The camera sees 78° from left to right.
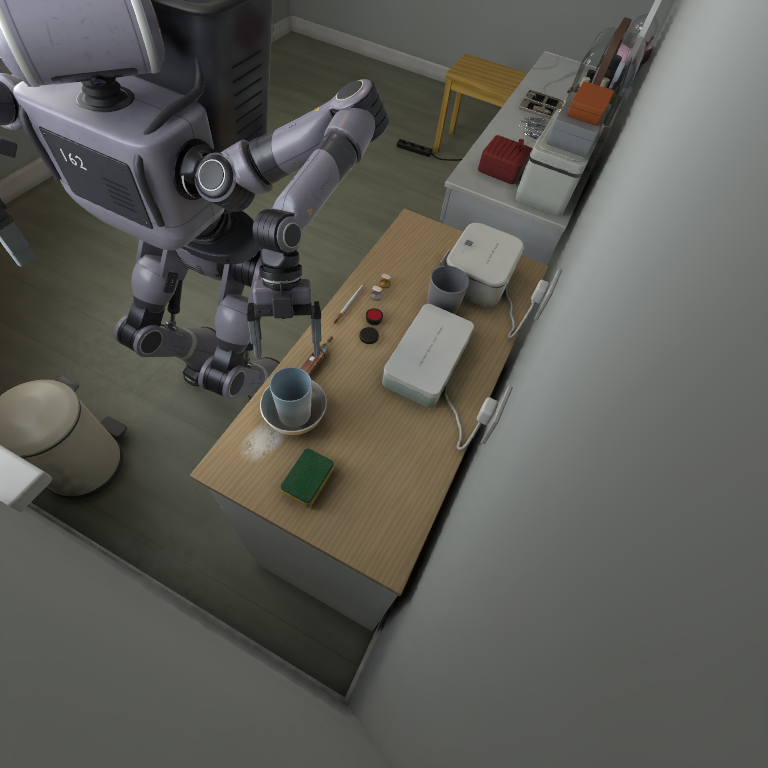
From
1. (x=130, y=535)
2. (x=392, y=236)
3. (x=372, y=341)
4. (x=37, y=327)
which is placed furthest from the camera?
(x=37, y=327)

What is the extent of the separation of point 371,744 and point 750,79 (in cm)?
52.1

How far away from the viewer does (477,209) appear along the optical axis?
4.936ft

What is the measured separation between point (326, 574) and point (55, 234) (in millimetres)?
2178

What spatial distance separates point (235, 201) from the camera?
91.7 centimetres

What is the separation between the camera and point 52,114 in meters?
0.86

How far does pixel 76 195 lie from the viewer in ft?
3.40

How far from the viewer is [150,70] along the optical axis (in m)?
0.82

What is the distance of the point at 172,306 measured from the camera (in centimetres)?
154.9

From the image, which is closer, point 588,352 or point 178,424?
point 588,352

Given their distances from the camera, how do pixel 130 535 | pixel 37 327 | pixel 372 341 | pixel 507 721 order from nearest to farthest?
pixel 507 721 < pixel 372 341 < pixel 130 535 < pixel 37 327

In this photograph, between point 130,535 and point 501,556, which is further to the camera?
point 130,535

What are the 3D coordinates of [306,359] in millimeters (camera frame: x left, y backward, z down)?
(176, -1063, -56)

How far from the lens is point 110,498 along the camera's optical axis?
5.218 feet

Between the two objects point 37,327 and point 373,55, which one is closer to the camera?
point 37,327

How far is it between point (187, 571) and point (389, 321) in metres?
1.04

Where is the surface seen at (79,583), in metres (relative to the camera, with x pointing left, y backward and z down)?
(0.159, -0.245, 0.104)

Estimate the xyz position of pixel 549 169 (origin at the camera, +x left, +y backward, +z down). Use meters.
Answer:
(-0.474, -1.341, -0.614)

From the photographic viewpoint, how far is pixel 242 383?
4.788 feet

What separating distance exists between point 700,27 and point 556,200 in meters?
0.84

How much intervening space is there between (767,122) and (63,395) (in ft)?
5.30

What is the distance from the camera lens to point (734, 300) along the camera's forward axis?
140mm

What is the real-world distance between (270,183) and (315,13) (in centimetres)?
350.0
